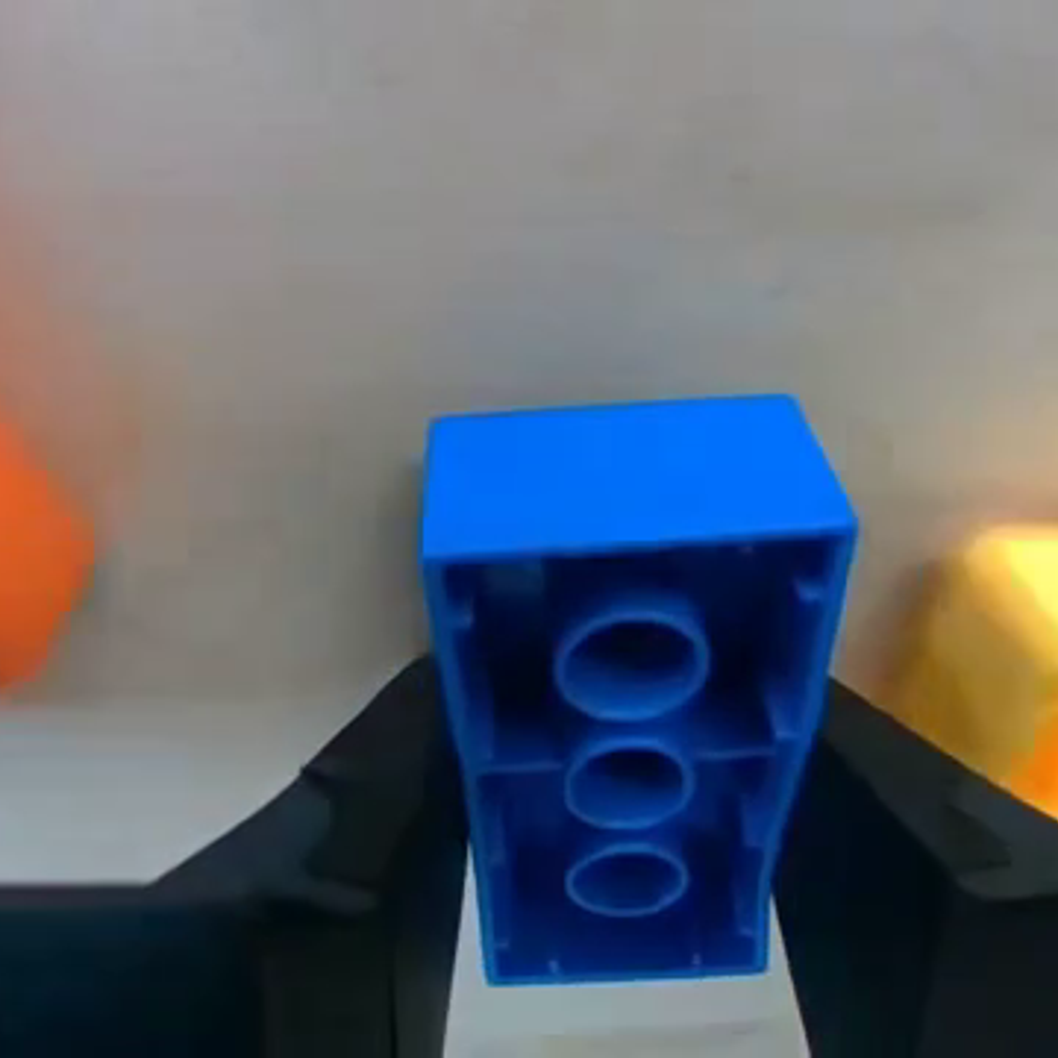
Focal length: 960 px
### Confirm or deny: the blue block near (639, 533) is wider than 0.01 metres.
Yes

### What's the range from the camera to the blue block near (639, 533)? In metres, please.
About 0.072 metres

